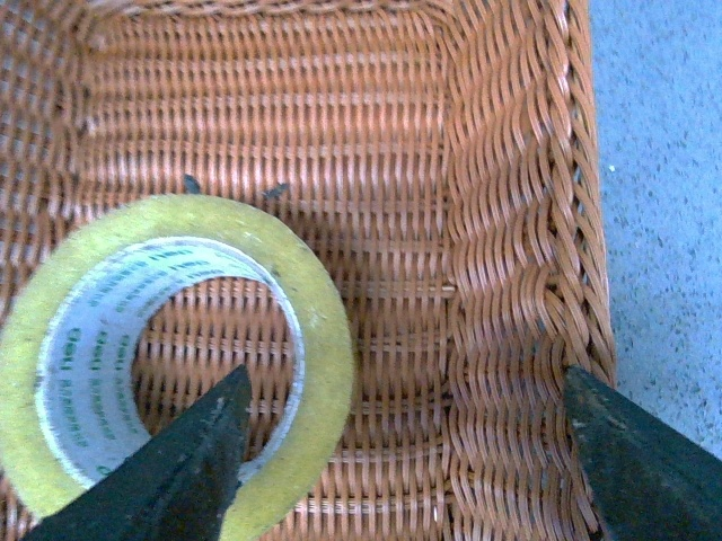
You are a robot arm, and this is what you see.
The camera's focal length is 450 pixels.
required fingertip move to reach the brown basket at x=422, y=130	right 0.02 m / up 0.03 m / forward 0.13 m
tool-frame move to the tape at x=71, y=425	left 0.10 m / down 0.04 m / forward 0.02 m
